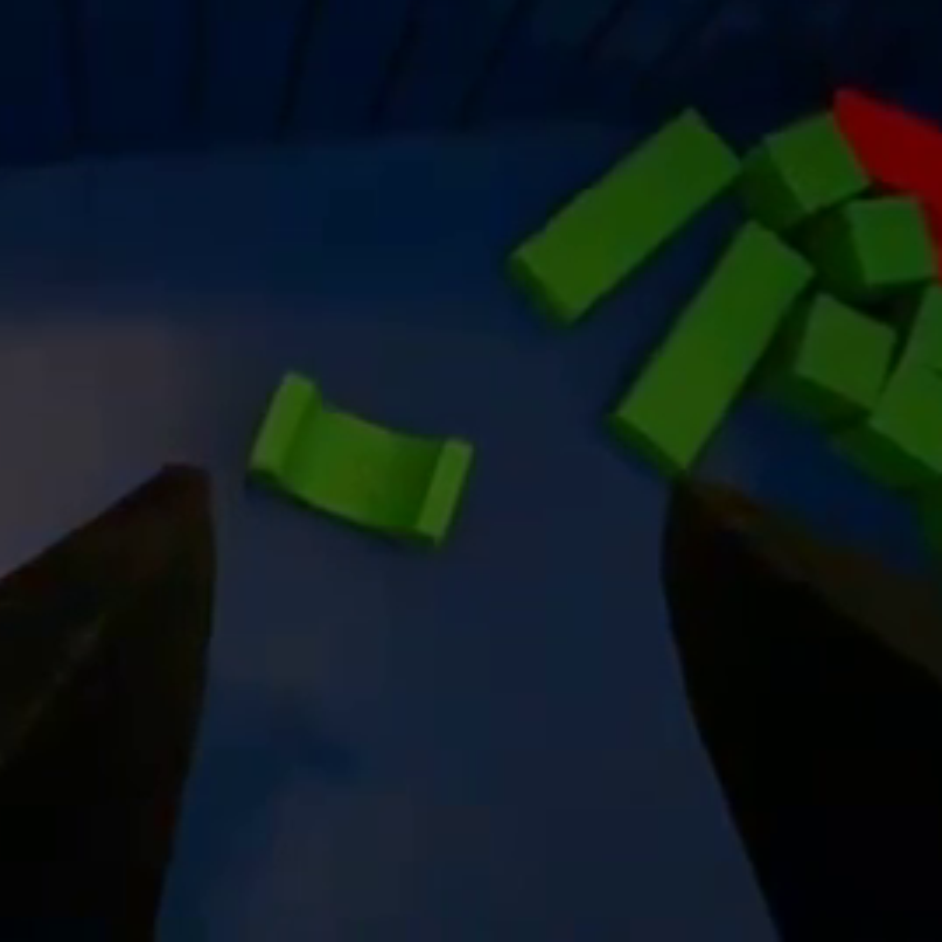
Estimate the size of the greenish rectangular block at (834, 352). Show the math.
Actual span ≈ 3.7 cm
Opposite edges: (805, 413), (856, 310)
Apparent span = √((856 - 805)² + (413 - 310)²) = 115 px
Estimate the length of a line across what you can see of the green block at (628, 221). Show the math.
Actual span ≈ 3.0 cm
Opposite edges: (594, 183), (655, 251)
Apparent span = √((655 - 594)² + (251 - 183)²) = 91 px
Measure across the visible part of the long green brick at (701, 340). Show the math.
Actual span ≈ 3.0 cm
Opposite edges: (674, 322), (752, 375)
Apparent span = √((752 - 674)² + (375 - 322)²) = 94 px
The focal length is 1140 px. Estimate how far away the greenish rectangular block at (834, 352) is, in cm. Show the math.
Distance = focal length · actual span / apparent span = 1140 · 3.7 / 115 = 36.7 cm
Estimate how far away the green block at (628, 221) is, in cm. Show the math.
Distance = focal length · actual span / apparent span = 1140 · 3.0 / 91 = 37.6 cm
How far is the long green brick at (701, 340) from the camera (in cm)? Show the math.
Distance = focal length · actual span / apparent span = 1140 · 3.0 / 94 = 36.4 cm
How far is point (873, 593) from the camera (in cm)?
7.7
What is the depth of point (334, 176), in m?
0.379
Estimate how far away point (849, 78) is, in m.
0.401
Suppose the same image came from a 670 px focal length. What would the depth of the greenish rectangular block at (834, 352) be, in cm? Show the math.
Distance = focal length · actual span / apparent span = 670 · 3.7 / 115 = 21.6 cm
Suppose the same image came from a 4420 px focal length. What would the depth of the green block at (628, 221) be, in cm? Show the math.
Distance = focal length · actual span / apparent span = 4420 · 3.0 / 91 = 145.7 cm
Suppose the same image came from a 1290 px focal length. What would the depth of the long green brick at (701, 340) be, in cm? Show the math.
Distance = focal length · actual span / apparent span = 1290 · 3.0 / 94 = 41.2 cm
